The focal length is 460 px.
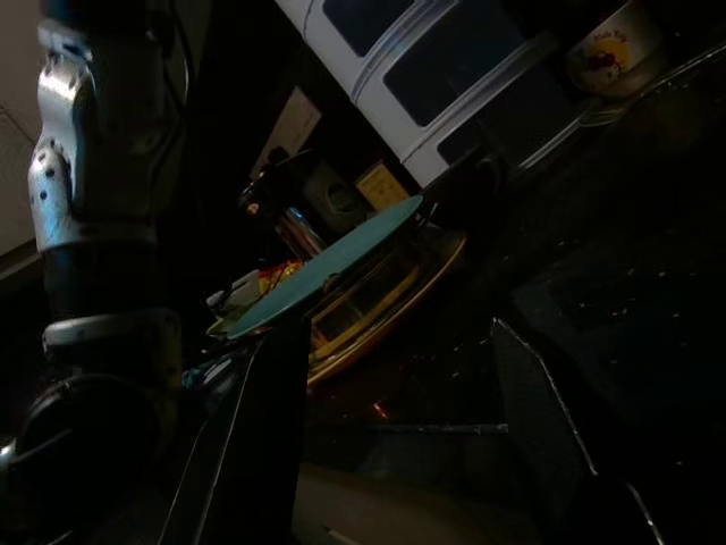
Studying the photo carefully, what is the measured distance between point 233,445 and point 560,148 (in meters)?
0.566

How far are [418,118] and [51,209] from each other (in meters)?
0.455

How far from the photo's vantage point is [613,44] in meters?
0.549

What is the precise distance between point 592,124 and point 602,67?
78mm

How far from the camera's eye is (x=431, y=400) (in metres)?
0.246

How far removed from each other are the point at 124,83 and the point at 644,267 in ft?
0.911

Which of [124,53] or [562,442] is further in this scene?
[124,53]

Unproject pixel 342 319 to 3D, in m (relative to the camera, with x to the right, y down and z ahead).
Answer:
(-0.015, 0.047, 0.353)

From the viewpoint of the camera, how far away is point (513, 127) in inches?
22.55

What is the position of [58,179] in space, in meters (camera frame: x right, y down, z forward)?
(-0.161, -0.041, 0.243)

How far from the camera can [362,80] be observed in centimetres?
61.1

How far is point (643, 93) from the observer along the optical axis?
1.691ft

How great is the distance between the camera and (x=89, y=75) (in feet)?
0.785

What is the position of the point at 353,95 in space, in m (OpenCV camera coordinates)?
(-0.012, -0.224, 0.636)

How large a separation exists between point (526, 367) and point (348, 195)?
80.6 centimetres

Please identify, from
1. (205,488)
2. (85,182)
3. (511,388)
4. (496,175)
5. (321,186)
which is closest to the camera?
(205,488)

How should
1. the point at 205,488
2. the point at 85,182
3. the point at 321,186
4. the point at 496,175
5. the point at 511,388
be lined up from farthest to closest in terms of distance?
the point at 321,186 > the point at 496,175 > the point at 85,182 > the point at 511,388 > the point at 205,488

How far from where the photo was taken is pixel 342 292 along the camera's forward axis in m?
0.348

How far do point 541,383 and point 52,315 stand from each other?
0.268 metres

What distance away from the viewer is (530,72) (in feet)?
1.835

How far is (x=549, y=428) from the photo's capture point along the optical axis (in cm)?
7.5

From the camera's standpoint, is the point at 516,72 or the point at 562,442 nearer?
the point at 562,442

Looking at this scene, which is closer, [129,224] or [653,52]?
[129,224]
